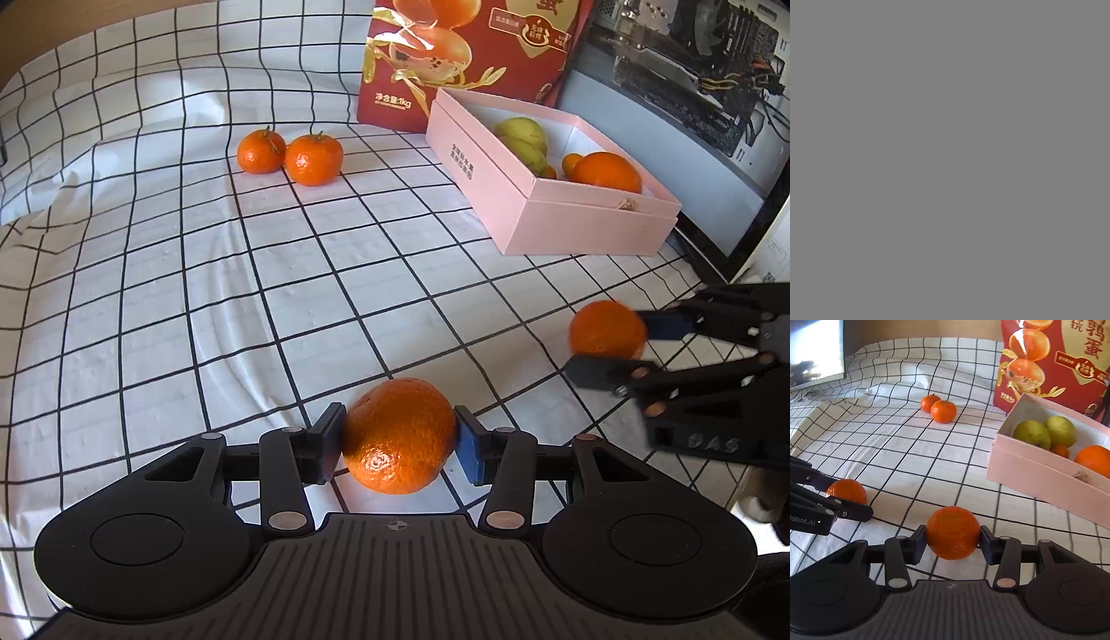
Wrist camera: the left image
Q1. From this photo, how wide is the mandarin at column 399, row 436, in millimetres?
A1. roughly 39 millimetres

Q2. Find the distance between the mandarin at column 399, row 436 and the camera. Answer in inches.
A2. About 4.7 inches.

